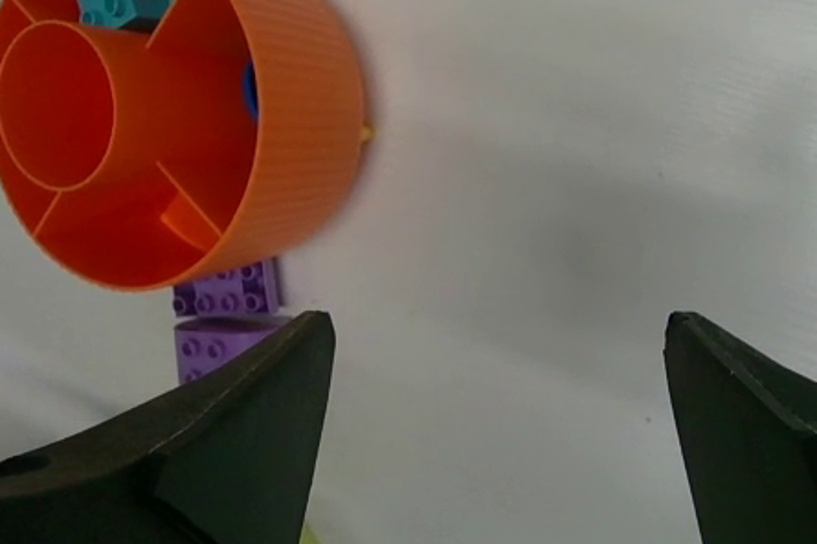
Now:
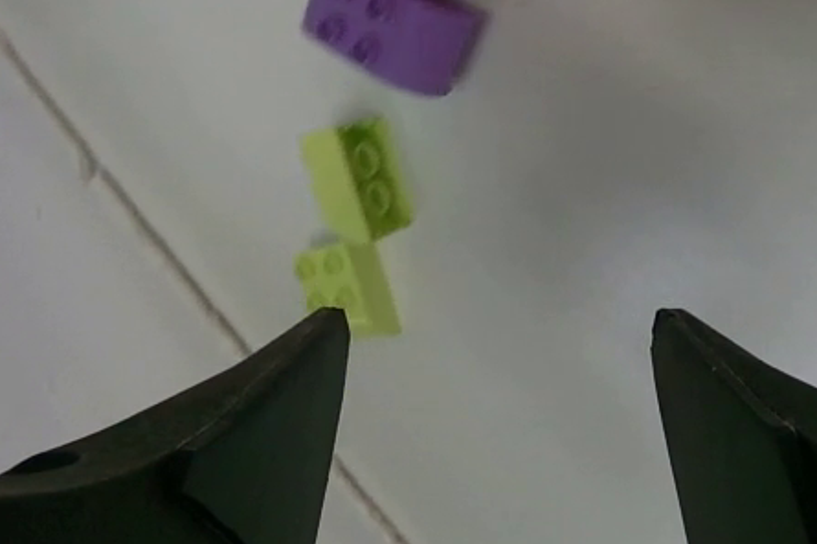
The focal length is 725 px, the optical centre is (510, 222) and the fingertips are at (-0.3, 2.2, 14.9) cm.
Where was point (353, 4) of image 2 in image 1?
[200, 355]
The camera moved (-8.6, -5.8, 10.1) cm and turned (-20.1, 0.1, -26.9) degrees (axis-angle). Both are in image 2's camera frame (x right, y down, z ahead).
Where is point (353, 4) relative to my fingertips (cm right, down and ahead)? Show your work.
Match in image 1: (200, 355)
Lens distortion: small
With the camera's turn undone = (200, 355) rotated by (20.1, -0.1, 26.9) degrees = (221, -54)
Parallax in x = 221 − 353 = -132 px
Pixels from centre = 221 − 510 = -289 px
Depth = (focal length × move right − pixels from centre × move ahead) / parallax = (725 × (-8.6) − (-289) × 10.1) / (-132) = (-6235 − (-2918.9)) / (-132) = -3316.1 / (-132) = 25.1 cm
Right of the camera = (x − centre x) × depth / focal length = (353 − 510) × 25.1 / 725 = -5.4 cm
Down from the camera = (y − centre y) × depth / focal length = (4 − 222) × 25.1 / 725 = -7.5 cm
From the fingertips = (right, down, depth) − fingertips = (-5.4, -7.5, 25.1) − (-0.3, 2.2, 14.9) = (-5.1, -9.7, 10.2) cm
Is that point where the fingertips would close? no
